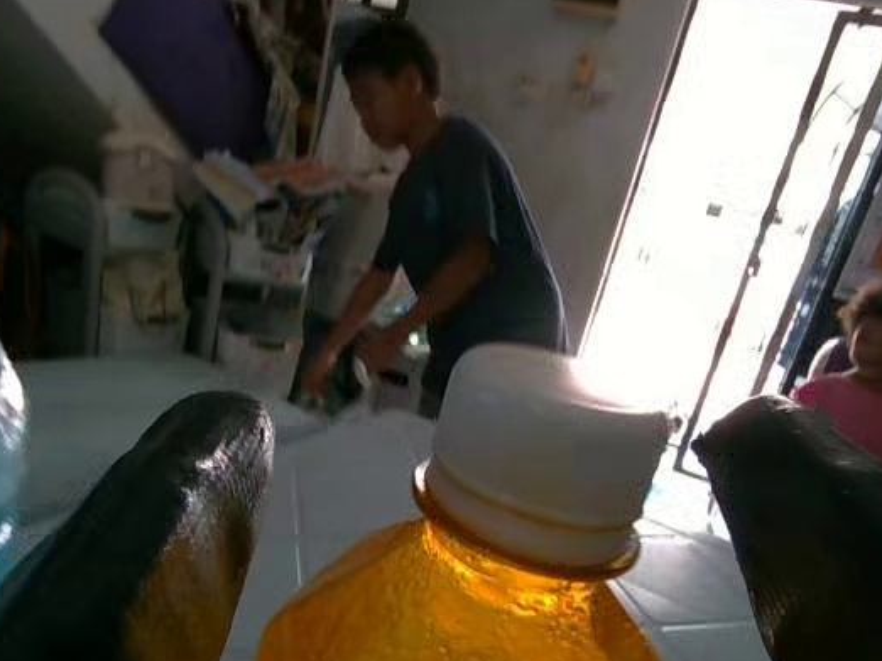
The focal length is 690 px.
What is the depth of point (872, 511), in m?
0.068
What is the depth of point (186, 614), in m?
0.069
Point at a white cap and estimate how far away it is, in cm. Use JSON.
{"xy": [546, 452], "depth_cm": 7.4}
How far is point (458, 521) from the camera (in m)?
0.074
